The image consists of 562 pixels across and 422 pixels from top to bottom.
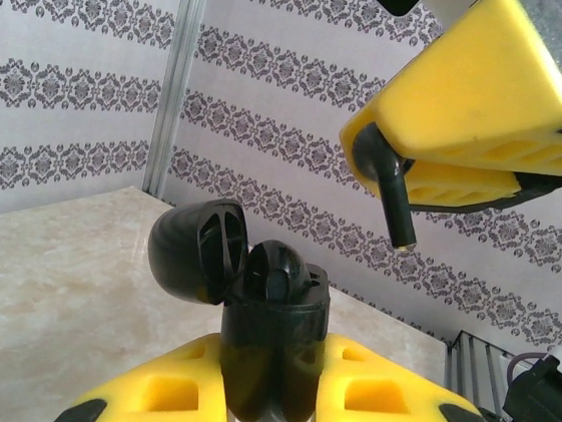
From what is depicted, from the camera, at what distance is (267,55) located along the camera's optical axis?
779 mm

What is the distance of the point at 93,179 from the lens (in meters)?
0.78

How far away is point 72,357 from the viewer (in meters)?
0.41

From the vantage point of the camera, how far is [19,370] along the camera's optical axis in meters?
0.37

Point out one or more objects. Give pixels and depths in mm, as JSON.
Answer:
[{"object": "earbud", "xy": [393, 197], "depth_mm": 93}, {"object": "open case", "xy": [275, 323], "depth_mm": 67}]

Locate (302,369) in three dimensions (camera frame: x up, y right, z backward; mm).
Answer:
(-28, 4, -70)

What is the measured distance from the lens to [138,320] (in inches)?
19.27

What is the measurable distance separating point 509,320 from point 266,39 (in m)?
0.69

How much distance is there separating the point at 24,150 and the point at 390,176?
69.7 cm

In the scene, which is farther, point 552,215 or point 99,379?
point 552,215

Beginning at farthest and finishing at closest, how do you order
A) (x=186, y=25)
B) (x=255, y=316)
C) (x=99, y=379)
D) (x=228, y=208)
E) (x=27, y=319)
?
(x=186, y=25) → (x=27, y=319) → (x=99, y=379) → (x=228, y=208) → (x=255, y=316)

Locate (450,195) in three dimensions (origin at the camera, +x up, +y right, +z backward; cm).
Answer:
(0.5, 5.4, -12.7)

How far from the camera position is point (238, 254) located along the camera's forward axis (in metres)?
0.09

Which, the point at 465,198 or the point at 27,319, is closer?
the point at 465,198

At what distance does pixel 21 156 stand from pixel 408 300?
72.7 centimetres

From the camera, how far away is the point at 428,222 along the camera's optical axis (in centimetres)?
72.0

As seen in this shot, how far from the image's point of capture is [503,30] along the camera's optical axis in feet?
0.28

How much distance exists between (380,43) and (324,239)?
377 millimetres
